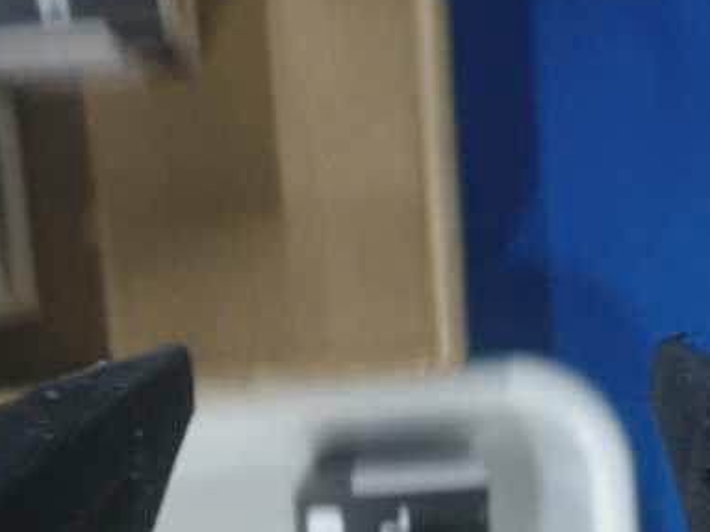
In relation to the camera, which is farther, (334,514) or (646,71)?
(646,71)

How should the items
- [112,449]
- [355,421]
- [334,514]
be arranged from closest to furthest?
[112,449]
[334,514]
[355,421]

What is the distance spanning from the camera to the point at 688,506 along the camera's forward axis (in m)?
0.137

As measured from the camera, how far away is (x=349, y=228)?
1.093 ft

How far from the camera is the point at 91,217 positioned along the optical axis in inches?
13.15

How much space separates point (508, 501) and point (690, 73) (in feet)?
0.420

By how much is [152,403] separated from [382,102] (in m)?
0.203

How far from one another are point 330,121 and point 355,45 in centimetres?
2.1

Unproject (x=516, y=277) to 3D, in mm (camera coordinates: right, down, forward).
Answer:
(45, 3, 334)

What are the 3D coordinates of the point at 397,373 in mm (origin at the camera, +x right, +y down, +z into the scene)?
(10, 24, 270)

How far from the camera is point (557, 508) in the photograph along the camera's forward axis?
32.4 centimetres

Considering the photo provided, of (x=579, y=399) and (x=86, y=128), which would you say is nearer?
(x=579, y=399)

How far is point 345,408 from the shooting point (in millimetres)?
303

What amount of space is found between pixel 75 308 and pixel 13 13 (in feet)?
0.290

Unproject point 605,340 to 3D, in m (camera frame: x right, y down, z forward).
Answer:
(0.070, 0.021, 0.332)

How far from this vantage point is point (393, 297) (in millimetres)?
334

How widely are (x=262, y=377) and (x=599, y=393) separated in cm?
10.8

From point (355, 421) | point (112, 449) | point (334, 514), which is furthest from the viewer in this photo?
point (355, 421)

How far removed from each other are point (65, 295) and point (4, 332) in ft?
0.066

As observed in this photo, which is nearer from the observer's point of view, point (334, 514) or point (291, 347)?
point (334, 514)

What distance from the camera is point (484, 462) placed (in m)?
0.330

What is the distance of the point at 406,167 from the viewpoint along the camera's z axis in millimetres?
331

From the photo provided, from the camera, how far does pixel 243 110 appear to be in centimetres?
33.2
